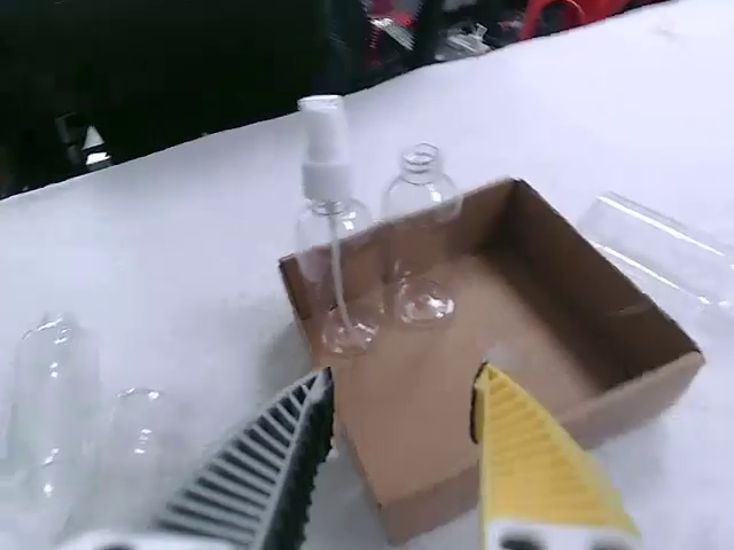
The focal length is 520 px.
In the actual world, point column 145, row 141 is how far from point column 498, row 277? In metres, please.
0.500 metres

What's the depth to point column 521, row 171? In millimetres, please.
411 millimetres

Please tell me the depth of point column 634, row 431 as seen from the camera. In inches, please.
10.4 inches

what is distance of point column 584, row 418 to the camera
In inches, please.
8.9 inches

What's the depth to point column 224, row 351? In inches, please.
12.6 inches

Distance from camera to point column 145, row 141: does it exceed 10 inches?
yes

